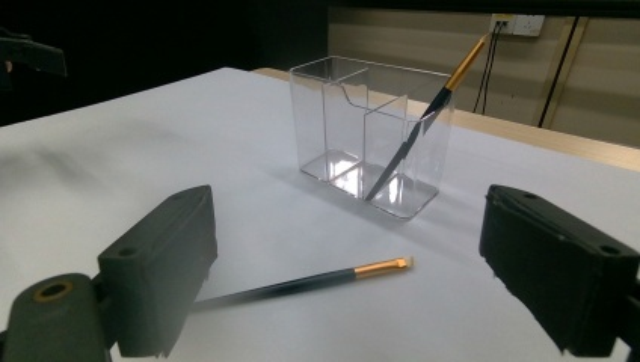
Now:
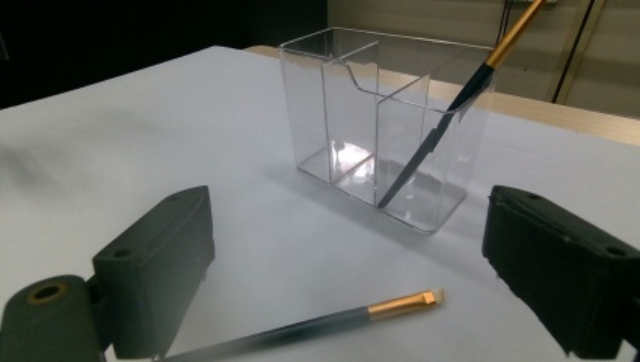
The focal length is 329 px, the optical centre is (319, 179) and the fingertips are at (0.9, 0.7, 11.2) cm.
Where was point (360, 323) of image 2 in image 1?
[346, 279]
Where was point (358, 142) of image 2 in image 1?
[351, 149]
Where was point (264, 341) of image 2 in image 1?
[267, 292]
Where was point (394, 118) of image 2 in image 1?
[379, 130]
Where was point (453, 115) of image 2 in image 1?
[420, 125]
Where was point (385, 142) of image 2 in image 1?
[371, 148]
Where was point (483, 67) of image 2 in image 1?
[443, 89]
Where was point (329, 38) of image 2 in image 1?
[329, 64]
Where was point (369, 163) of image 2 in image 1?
[359, 166]
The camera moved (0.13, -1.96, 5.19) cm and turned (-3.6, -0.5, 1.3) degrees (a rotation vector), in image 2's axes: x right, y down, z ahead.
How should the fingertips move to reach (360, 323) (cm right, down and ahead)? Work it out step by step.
Match in image 1: (346, 279)
Lens distortion: small
Corrected for the turn = (346, 279) rotated by (3.6, 0.5, -1.3) degrees = (350, 256)
Shift in y = 256 - 323 = -67 px
Pixels from centre = 256 - 179 = 77 px
Depth = (focal length · move down - pixels from centre · move ahead) / shift = (329 · (-1.96) - 77 · 5.19) / (-67) = (-644.84 - 399.63) / (-67) = -1044.47 / (-67) = 15.6 cm
Right of the camera = (x - centre x) · depth / focal length = (360 - 319) · 15.6 / 329 = 1.9 cm
Down from the camera = (y - centre y) · depth / focal length = (323 - 179) · 15.6 / 329 = 6.8 cm
From the fingertips = (right, down, depth) - fingertips = (1.9, 6.8, 15.6) - (0.9, 0.7, 11.2) = (1.0, 6.1, 4.4) cm
Between the fingers? no
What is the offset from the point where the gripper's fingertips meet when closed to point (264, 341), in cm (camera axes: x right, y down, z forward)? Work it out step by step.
Match in image 1: (267, 292)
Lens distortion: small
Corrected for the turn = (267, 292) rotated by (3.6, 0.5, -1.3) degrees = (273, 270)
Shift in y = 270 - 341 = -71 px
Pixels from centre = 270 - 179 = 91 px
Depth = (focal length · move down - pixels from centre · move ahead) / shift = (329 · (-1.96) - 91 · 5.19) / (-71) = (-644.84 - 472.29) / (-71) = -1117.13 / (-71) = 15.7 cm
Right of the camera = (x - centre x) · depth / focal length = (264 - 319) · 15.7 / 329 = -2.6 cm
Down from the camera = (y - centre y) · depth / focal length = (341 - 179) · 15.7 / 329 = 7.7 cm
From the fingertips = (right, down, depth) - fingertips = (-2.6, 7.7, 15.7) - (0.9, 0.7, 11.2) = (-3.5, 7.0, 4.5) cm
Between the fingers? no
